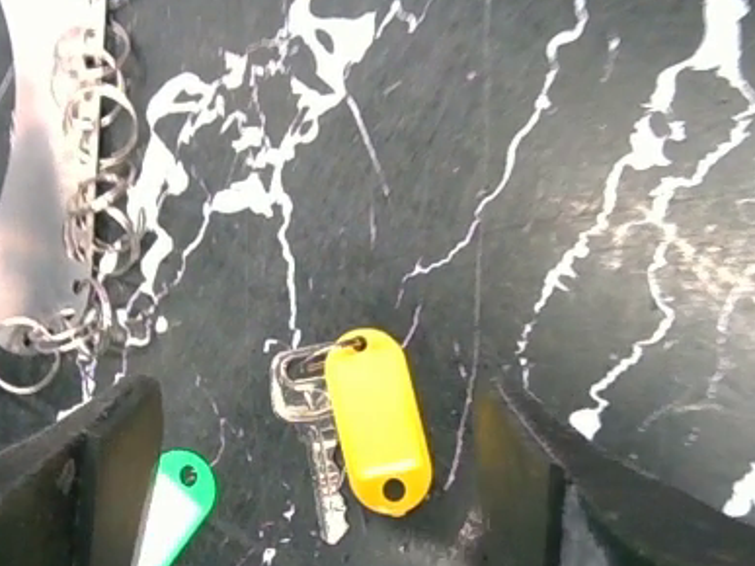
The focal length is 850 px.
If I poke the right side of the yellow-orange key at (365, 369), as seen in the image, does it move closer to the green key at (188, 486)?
Yes.
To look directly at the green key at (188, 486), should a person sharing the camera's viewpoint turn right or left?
Left.
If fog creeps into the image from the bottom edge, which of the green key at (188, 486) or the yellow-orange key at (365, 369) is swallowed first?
The green key.
